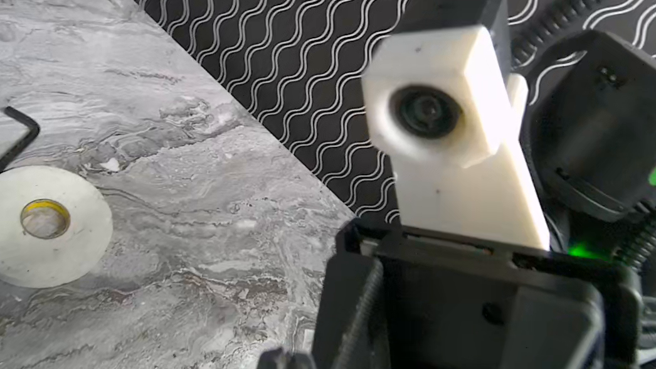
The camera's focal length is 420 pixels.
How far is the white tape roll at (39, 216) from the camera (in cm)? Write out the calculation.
Actual span ≈ 11.7 cm
Edges: (37, 165), (37, 287)
Span in pixels = 287 − 165 = 122 px
Distance from the camera = focal length × actual span ÷ span in pixels = 420 × 11.7 ÷ 122 = 40.3 cm
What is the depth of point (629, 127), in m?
0.168
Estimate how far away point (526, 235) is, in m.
0.139
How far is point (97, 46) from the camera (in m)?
0.619
